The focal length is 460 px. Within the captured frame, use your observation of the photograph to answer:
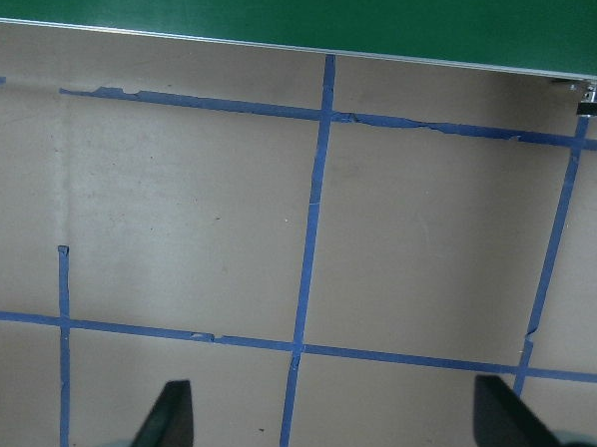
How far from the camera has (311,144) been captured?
1.446 feet

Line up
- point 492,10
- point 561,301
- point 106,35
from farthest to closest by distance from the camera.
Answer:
point 561,301 → point 106,35 → point 492,10

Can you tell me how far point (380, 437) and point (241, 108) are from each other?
38.5cm

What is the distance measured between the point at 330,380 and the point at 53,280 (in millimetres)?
310

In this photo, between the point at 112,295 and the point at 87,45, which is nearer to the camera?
the point at 87,45

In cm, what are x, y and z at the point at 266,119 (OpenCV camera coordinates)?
(-3.1, -9.9, 43.6)

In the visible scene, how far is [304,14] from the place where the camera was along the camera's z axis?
1.137 feet

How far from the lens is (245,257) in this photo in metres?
0.47

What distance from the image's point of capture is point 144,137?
0.44m

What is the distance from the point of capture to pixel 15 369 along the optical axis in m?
0.50

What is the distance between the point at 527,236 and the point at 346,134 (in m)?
0.21

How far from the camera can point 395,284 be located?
18.60 inches

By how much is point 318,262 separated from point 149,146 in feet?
0.66

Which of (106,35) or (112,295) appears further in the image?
(112,295)

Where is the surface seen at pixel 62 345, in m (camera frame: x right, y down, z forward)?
(-0.254, 0.131, 0.496)

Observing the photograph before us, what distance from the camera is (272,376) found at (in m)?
0.50

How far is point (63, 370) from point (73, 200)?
19.2 centimetres

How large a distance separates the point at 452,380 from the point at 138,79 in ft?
1.45

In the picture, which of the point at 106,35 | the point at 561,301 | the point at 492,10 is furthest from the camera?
the point at 561,301

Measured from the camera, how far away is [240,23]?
1.142 ft

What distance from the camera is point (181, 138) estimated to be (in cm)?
44.2

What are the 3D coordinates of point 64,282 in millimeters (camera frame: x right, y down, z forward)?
(-243, 62, 479)

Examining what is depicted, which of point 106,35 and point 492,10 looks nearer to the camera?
point 492,10
